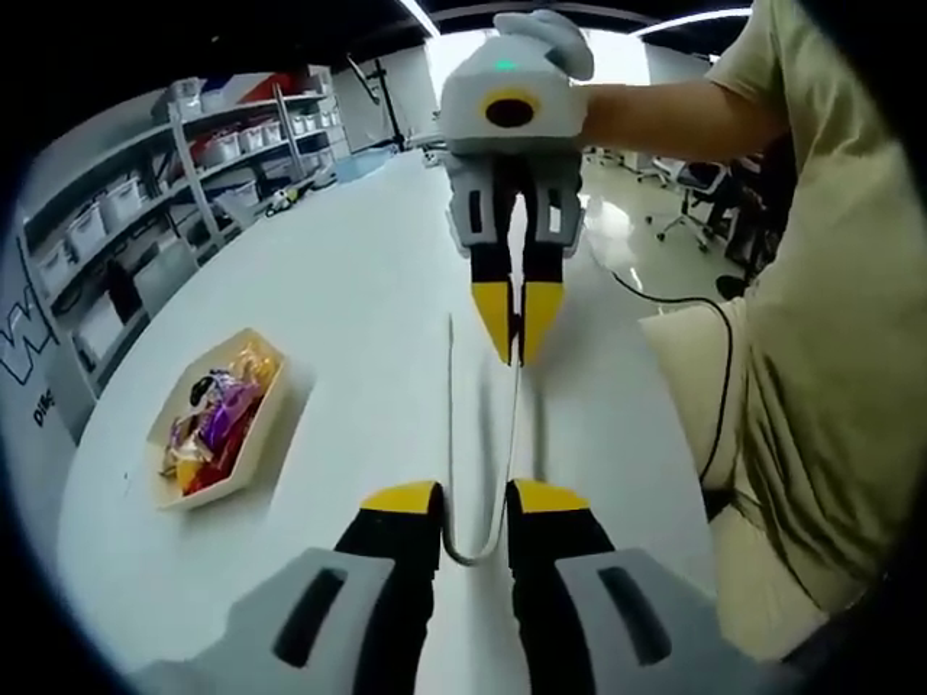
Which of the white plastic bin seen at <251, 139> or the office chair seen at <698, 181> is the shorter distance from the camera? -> Looks like the office chair.
